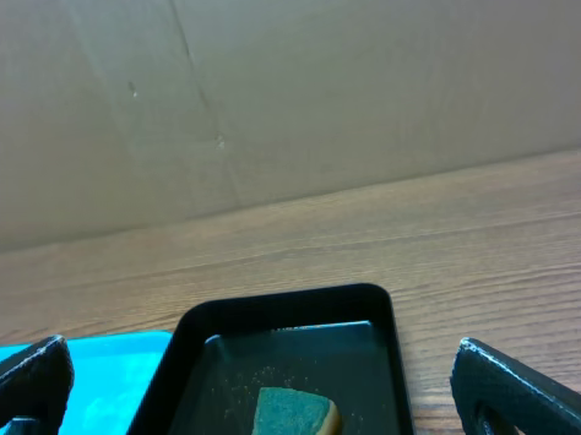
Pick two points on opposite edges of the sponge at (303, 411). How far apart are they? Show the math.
Actual size ≈ 5.4 cm
Opposite edges: (256, 411), (337, 411)
Apparent size = 337 - 256 = 81 px
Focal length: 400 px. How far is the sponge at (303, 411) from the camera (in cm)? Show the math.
Depth = focal length × actual size / apparent size = 400 × 5.4 / 81 = 26.7 cm
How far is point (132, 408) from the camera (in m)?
0.34
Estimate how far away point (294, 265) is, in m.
0.47
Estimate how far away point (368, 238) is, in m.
0.48
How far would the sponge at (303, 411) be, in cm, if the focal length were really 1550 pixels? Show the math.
Depth = focal length × actual size / apparent size = 1550 × 5.4 / 81 = 103.3 cm
